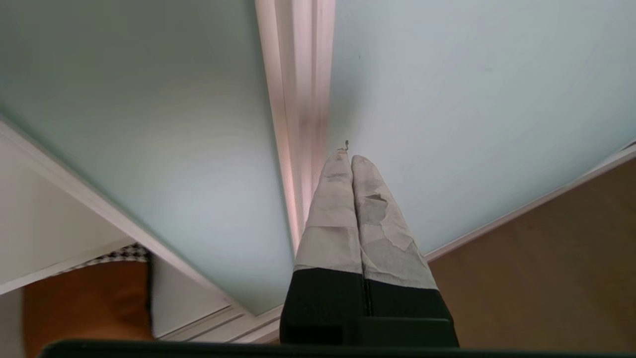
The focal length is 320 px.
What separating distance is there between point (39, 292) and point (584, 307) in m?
1.340

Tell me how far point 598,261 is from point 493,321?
0.415 metres

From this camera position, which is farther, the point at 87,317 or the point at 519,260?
the point at 519,260

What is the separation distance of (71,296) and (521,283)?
3.653 feet

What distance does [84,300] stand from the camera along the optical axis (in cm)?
60.8

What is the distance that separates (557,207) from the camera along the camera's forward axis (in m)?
1.041

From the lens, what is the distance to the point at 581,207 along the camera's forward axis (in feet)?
3.423

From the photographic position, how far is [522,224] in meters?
1.006

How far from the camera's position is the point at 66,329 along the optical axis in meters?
0.576

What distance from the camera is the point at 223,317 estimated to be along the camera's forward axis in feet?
2.468

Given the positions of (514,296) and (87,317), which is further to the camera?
(514,296)

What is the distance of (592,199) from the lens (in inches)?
41.77

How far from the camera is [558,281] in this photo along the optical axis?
92.9cm

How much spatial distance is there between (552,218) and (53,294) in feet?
4.380

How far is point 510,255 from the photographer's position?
95.4 cm

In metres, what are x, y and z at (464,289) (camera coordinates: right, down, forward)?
(0.407, 0.305, 0.892)

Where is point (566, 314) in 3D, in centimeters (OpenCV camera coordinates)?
(69.6, 37.8, 88.8)

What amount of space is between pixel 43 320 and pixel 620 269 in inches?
58.10

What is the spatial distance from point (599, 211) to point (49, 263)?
139.2 cm

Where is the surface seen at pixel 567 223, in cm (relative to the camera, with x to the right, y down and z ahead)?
(79.6, 13.9, 101.1)

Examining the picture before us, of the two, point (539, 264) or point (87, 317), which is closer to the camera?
point (87, 317)
